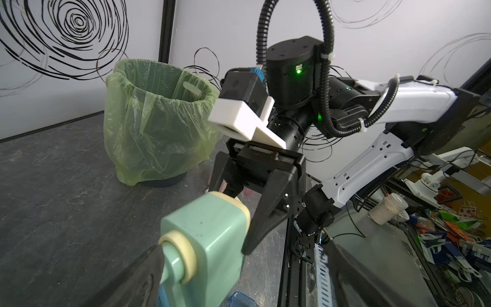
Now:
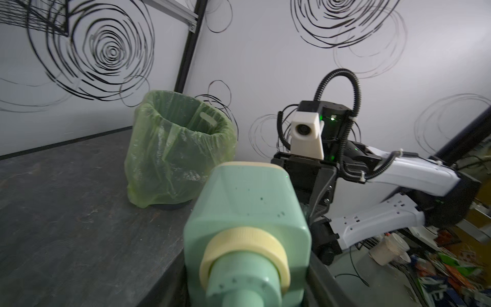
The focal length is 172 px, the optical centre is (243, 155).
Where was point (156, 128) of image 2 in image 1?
[129, 99]
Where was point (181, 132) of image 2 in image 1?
[157, 101]
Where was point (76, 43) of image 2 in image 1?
[32, 11]
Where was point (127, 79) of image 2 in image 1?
[102, 54]
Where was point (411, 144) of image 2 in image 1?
hidden
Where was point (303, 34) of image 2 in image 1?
out of view
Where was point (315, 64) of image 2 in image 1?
[307, 17]
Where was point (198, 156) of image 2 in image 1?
[179, 127]
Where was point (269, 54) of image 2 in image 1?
[256, 10]
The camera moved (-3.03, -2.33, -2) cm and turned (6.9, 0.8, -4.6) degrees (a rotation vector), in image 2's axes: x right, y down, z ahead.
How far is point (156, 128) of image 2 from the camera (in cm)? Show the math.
Match in image 1: (129, 99)
Lens distortion: small
Without the rotation = (129, 99) rotated by (-6.9, -0.8, 4.6) degrees = (133, 112)
Parallax in x = 133 - 156 = -23 px
Pixels from centre = 133 - 243 = -110 px
Depth = (focal length * move right - pixels from centre * move ahead) / parallax = (172 * (-3.03) - (-110) * (-2)) / (-23) = (-521.16 - 220) / (-23) = -741.16 / (-23) = 32.2 cm
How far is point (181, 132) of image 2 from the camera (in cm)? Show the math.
Match in image 1: (157, 101)
Lens distortion: small
Without the rotation = (157, 101) rotated by (-6.9, -0.8, 4.6) degrees = (160, 116)
Parallax in x = 160 - 181 = -21 px
Pixels from centre = 160 - 243 = -83 px
Depth = (focal length * move right - pixels from centre * move ahead) / parallax = (172 * (-3.03) - (-83) * (-2)) / (-21) = (-521.16 - 166) / (-21) = -687.16 / (-21) = 32.7 cm
